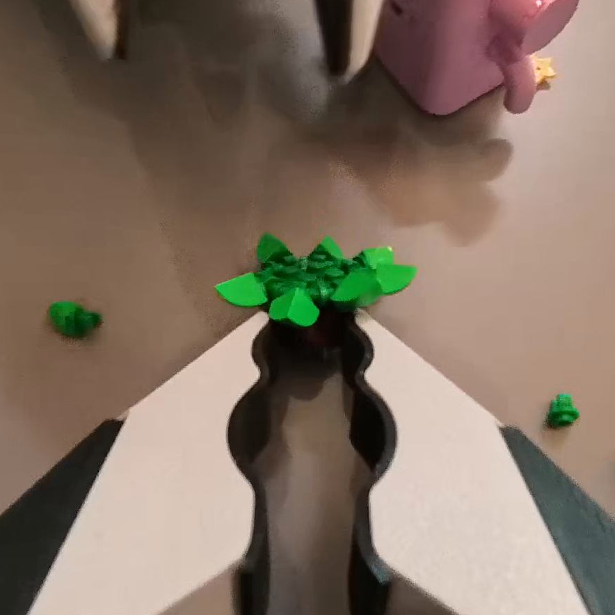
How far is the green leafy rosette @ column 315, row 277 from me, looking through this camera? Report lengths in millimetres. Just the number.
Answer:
136
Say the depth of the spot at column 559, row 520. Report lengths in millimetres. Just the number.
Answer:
74
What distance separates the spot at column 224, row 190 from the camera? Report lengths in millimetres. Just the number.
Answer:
175
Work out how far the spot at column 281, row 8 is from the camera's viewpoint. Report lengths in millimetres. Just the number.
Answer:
198
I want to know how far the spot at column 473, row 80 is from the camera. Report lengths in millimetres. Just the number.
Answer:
167
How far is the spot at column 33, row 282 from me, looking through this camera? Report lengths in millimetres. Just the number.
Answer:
168
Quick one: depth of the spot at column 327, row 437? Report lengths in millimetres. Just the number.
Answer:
145
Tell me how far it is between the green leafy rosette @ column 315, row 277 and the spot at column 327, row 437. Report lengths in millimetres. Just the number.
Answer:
43
